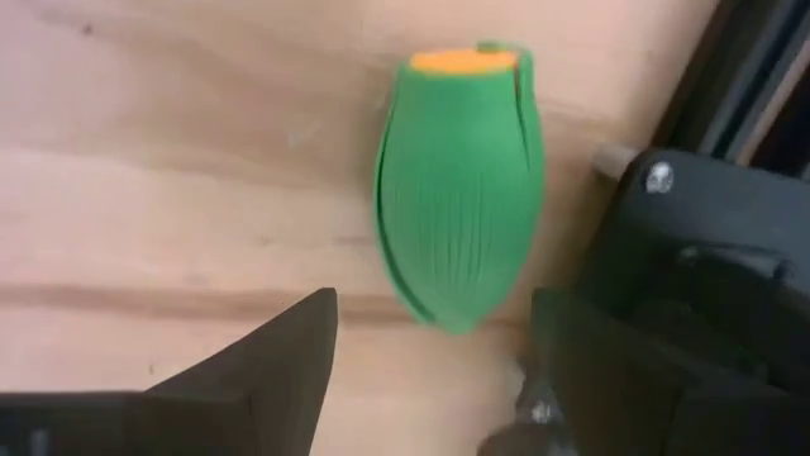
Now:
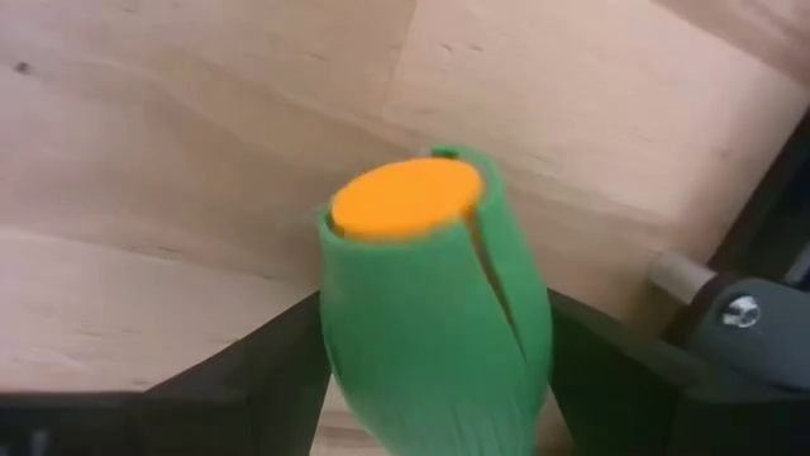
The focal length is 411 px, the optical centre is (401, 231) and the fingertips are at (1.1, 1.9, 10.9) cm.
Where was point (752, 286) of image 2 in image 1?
[665, 156]
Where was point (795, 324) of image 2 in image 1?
[705, 189]
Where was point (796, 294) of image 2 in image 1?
[703, 160]
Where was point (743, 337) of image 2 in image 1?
[664, 203]
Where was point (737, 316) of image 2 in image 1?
[656, 182]
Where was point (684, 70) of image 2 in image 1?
out of view
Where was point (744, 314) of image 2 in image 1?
[661, 180]
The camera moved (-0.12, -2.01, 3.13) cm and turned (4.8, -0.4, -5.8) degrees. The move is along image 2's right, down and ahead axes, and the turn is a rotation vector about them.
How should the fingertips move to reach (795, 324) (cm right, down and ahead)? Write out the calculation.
Same point in image 1: (705, 189)
Lens distortion: small
With the camera's turn undone = (705, 189) rotated by (-4.8, 0.4, 5.8) degrees = (710, 255)
Parallax in x = 710 − 795 = -85 px
Pixels from centre = 710 − 401 = 309 px
Depth = (focal length × move right − pixels from centre × move ahead) ÷ parallax = (411 × (-0.12) − 309 × 3.13) ÷ (-85) = (-49.32 − 967.17) ÷ (-85) = -1016.49 ÷ (-85) = 12.0 cm
Right of the camera = (x − centre x) × depth ÷ focal length = (795 − 401) × 12.0 ÷ 411 = 11.5 cm
Down from the camera = (y − centre y) × depth ÷ focal length = (324 − 231) × 12.0 ÷ 411 = 2.7 cm
From the fingertips = (right, down, depth) − fingertips = (11.5, 2.7, 12.0) − (1.1, 1.9, 10.9) = (10.4, 0.8, 1.1) cm
Is that point where the fingertips would close? no
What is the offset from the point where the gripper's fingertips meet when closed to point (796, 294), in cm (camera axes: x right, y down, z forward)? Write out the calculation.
Same point in image 1: (703, 160)
Lens distortion: small
With the camera's turn undone = (703, 160) rotated by (-4.8, 0.4, 5.8) degrees = (709, 225)
Parallax in x = 709 − 796 = -87 px
Pixels from centre = 709 − 401 = 308 px
Depth = (focal length × move right − pixels from centre × move ahead) ÷ parallax = (411 × (-0.12) − 308 × 3.13) ÷ (-87) = (-49.32 − 964.04) ÷ (-87) = -1013.36 ÷ (-87) = 11.6 cm
Right of the camera ≈ 11.3 cm
Down from the camera ≈ 1.8 cm
From the fingertips = (right, down, depth) − fingertips = (11.3, 1.8, 11.6) − (1.1, 1.9, 10.9) = (10.2, -0.1, 0.7) cm
Is that point where the fingertips would close? no
